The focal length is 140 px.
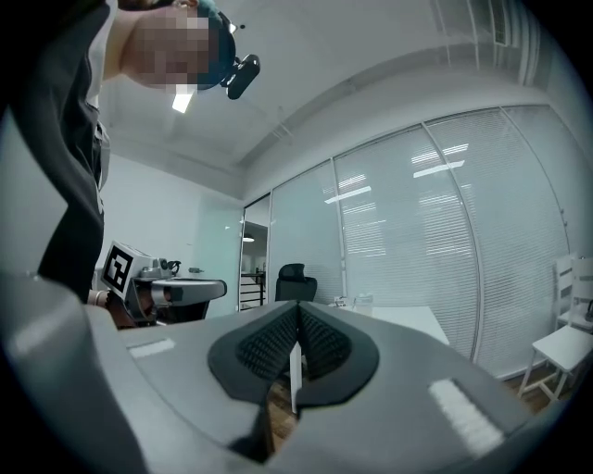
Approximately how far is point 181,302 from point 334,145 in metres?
1.927

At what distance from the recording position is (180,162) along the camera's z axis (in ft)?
6.084

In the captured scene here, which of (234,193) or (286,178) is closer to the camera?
(286,178)

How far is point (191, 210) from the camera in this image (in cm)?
197.2

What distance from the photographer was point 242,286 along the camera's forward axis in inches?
104.13

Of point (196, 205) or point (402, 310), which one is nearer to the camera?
point (402, 310)

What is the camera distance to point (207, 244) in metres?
2.111

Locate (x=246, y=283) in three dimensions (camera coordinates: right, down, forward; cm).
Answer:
(-107.7, 99.4, 265.3)

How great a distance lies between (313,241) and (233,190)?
2.114 m

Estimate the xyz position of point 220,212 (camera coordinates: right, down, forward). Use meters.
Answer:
(-1.457, -0.411, 2.366)

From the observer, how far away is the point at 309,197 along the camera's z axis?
167.5cm

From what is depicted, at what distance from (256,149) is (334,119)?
167.5 cm

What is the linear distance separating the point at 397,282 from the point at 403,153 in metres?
1.168

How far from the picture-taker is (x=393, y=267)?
97.9 cm

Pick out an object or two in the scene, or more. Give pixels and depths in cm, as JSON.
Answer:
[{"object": "bottle", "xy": [362, 301], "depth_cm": 62.6}]

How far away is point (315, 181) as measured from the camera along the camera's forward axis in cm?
165.3

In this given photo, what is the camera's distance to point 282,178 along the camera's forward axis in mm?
2059

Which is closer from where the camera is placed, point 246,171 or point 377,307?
point 377,307
